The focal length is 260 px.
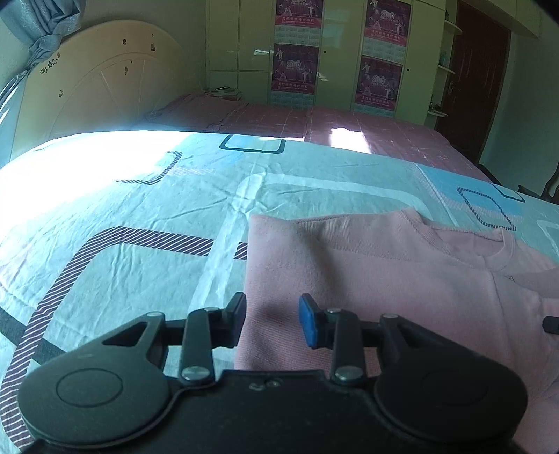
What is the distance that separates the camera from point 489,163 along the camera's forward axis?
7.886ft

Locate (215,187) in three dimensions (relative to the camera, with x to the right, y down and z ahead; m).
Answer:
(-0.073, -0.063, 0.316)

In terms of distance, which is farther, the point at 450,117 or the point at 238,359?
the point at 450,117

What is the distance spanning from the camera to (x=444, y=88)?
2.081m

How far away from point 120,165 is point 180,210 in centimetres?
18.3

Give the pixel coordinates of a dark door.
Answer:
(472, 80)

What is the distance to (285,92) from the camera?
2074 millimetres

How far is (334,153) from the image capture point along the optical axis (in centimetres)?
41.3

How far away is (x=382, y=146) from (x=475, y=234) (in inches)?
39.05

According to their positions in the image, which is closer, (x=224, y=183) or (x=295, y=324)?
(x=295, y=324)

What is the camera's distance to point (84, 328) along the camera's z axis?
0.158m

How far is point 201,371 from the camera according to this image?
0.197ft

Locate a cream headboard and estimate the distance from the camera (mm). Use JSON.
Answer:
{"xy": [105, 80], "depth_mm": 839}

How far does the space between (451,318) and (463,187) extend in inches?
12.84

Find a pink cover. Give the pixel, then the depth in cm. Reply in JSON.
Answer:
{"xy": [349, 129], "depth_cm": 124.5}

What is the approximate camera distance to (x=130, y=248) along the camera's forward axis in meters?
0.231

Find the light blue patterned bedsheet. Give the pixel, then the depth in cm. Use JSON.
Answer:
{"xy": [140, 210], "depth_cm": 27.5}

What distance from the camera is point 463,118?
2.248 meters

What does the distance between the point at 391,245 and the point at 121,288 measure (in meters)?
0.263

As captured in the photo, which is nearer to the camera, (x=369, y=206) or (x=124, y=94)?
(x=369, y=206)

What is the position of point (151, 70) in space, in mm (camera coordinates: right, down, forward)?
(-713, -979, 1164)

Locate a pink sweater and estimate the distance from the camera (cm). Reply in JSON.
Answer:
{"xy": [384, 279], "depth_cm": 21.5}
